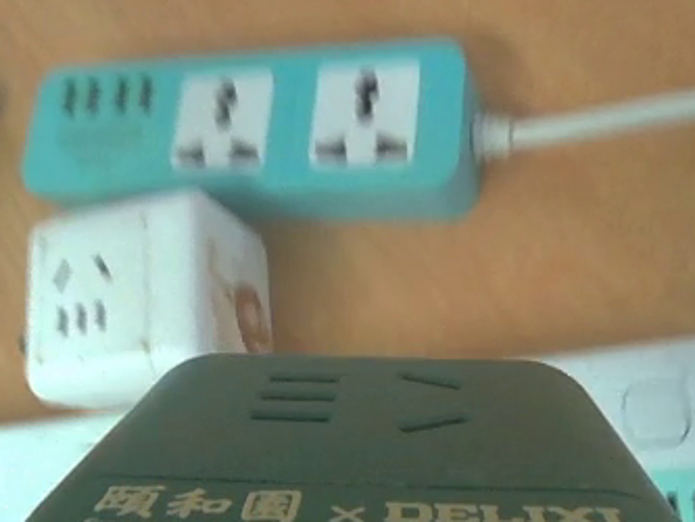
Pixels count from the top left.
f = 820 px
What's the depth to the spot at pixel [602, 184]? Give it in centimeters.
About 25.7 centimeters
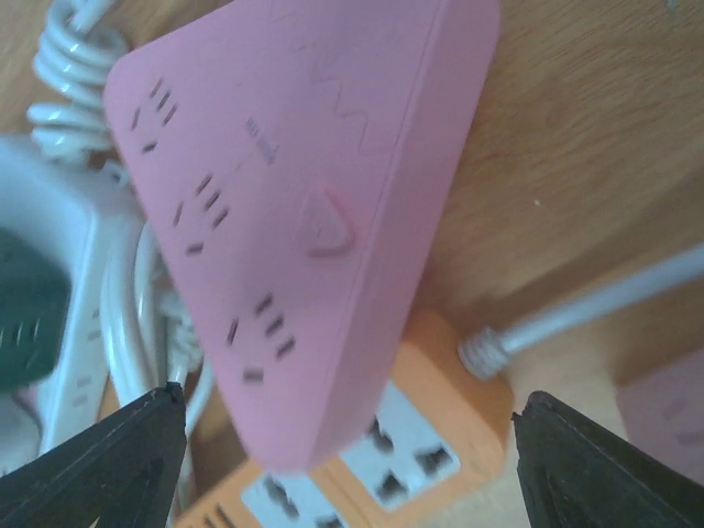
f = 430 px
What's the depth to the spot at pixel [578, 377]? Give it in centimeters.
About 13.5 centimeters
